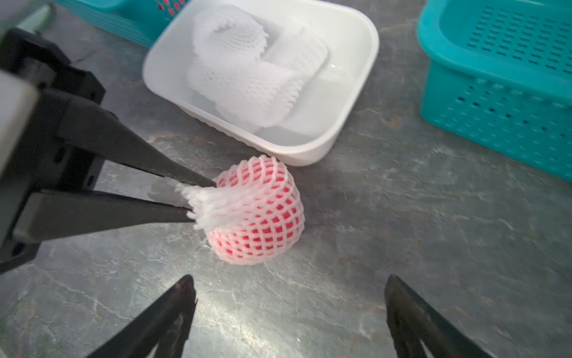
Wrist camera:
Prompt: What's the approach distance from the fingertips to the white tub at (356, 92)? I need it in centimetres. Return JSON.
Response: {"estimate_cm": 12.6}

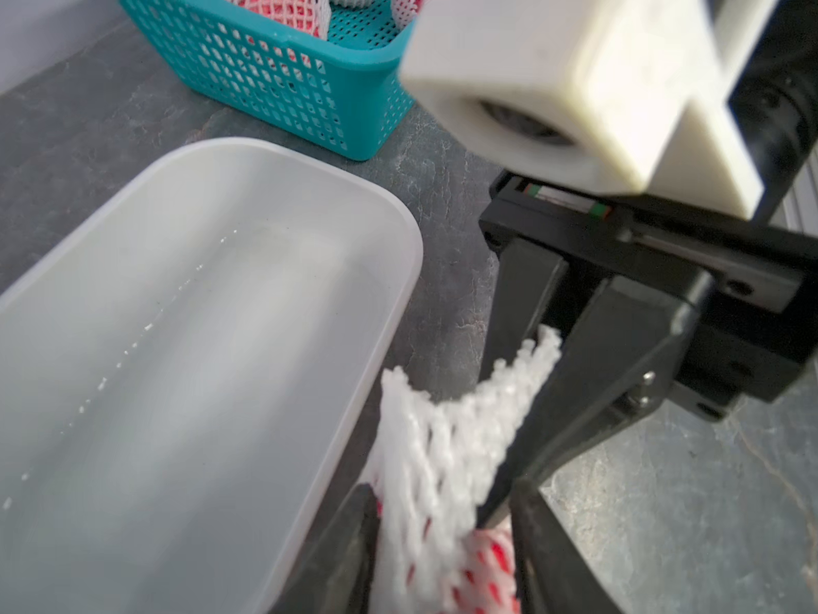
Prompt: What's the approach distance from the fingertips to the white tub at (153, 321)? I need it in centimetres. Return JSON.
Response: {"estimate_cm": 12.4}

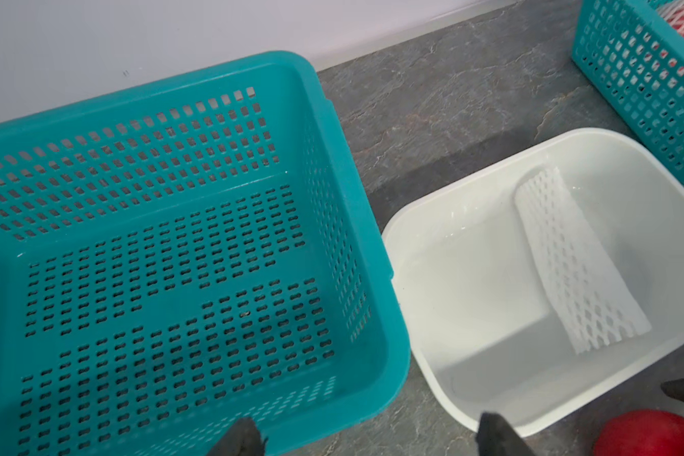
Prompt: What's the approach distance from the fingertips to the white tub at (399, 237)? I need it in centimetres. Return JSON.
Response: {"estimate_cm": 19.5}

